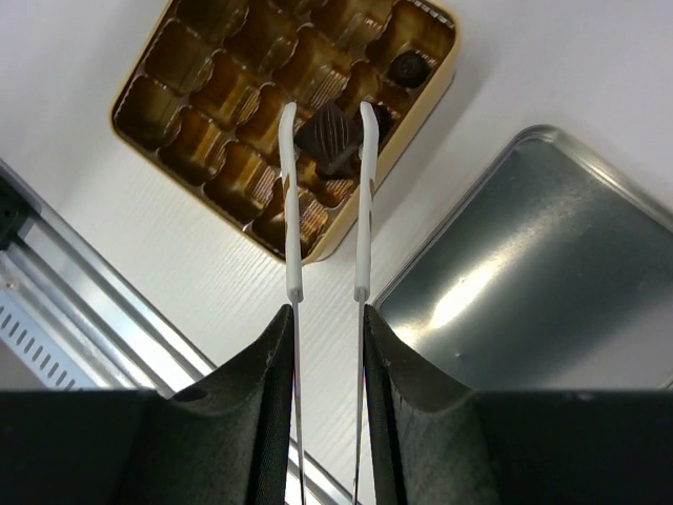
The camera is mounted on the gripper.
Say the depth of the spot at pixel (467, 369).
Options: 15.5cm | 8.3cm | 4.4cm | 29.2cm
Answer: 29.2cm
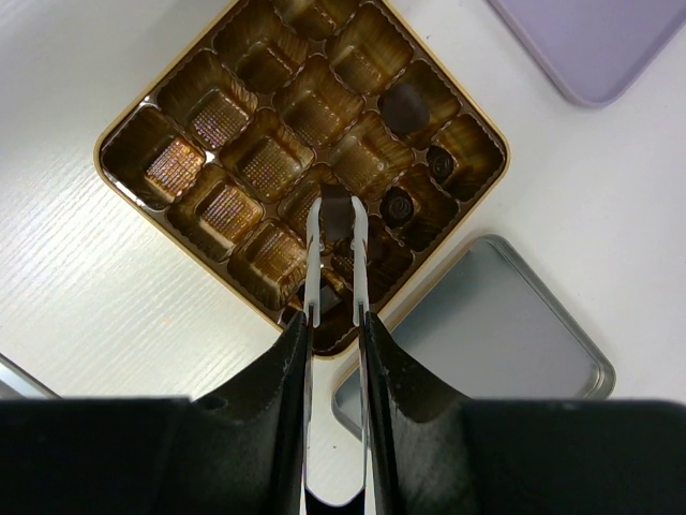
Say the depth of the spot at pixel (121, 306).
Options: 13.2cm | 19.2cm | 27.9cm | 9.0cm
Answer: 27.9cm
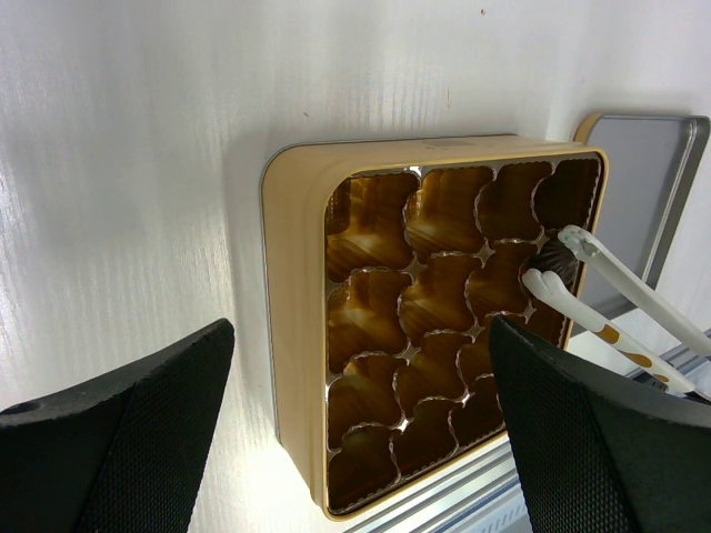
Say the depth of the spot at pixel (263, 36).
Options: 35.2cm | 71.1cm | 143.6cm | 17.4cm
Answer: 17.4cm
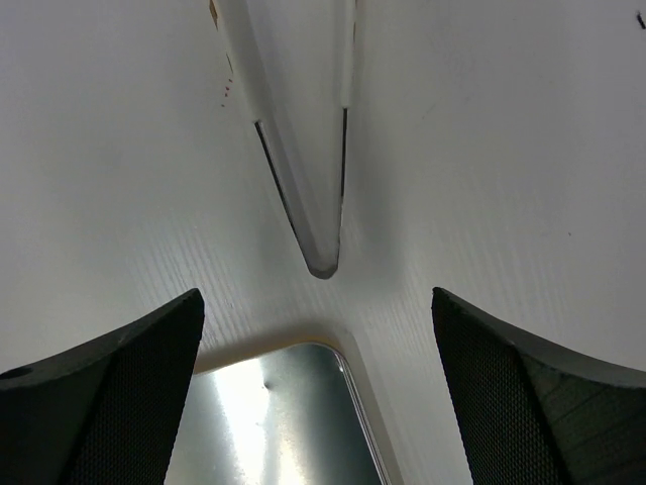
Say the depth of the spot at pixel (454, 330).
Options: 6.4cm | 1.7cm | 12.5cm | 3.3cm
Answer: 12.5cm
